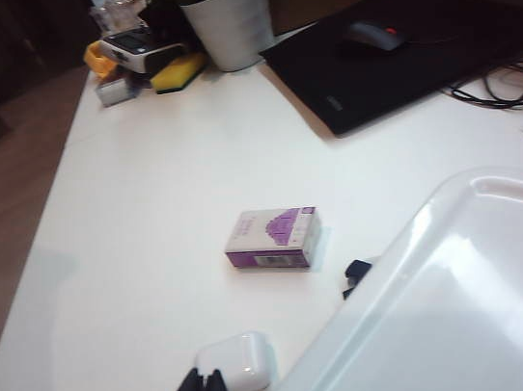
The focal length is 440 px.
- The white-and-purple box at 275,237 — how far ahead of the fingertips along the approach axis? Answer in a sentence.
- The gripper's remaining advance to be level with the white-and-purple box at 275,237 is 25.1cm.
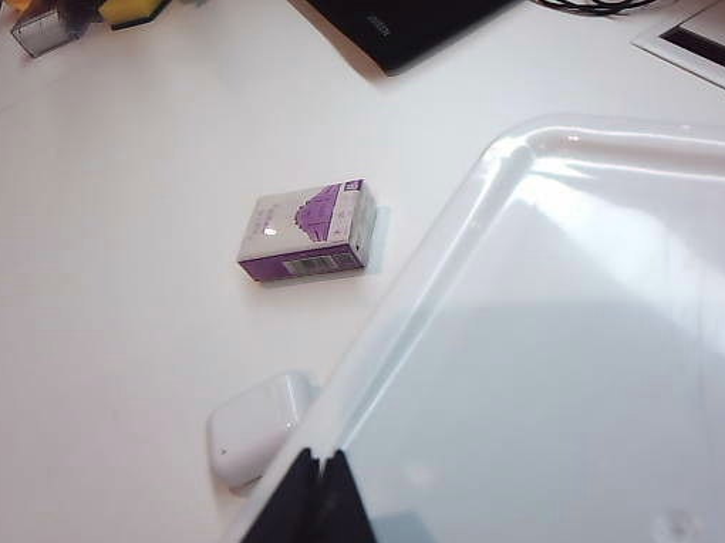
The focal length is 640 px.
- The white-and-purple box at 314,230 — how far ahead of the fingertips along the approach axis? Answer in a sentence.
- The gripper's remaining advance to be level with the white-and-purple box at 314,230 is 25.6cm.
